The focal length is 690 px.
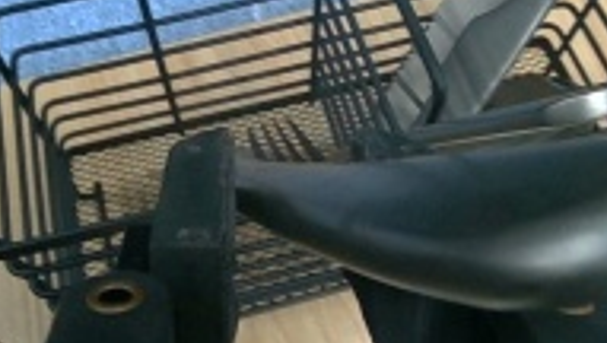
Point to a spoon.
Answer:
(516, 223)

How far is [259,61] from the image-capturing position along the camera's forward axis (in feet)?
1.020

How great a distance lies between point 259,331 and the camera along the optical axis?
0.264 m

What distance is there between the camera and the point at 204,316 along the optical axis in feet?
0.246

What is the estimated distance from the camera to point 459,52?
222 millimetres

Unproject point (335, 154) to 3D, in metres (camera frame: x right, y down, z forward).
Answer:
(0.013, -0.008, 0.293)

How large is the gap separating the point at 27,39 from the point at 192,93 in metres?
0.923

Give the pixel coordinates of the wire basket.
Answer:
(39,150)

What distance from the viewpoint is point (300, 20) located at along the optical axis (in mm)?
320

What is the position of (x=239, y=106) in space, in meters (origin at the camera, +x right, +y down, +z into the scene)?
(-0.028, -0.028, 0.298)

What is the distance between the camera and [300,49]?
0.313 meters

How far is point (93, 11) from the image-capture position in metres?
1.123

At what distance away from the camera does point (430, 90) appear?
0.744 feet
